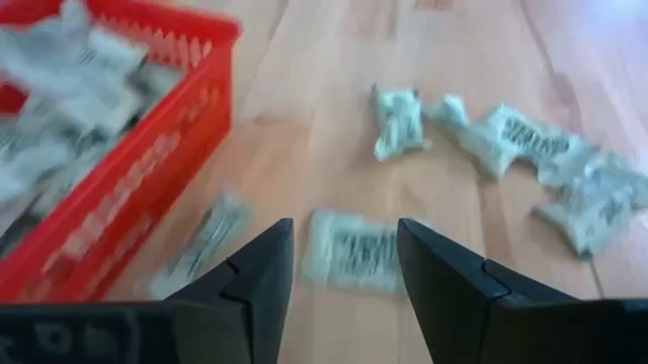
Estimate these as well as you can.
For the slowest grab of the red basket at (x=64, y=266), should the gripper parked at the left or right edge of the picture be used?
Right.
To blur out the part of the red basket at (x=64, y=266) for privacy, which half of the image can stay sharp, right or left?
Right.
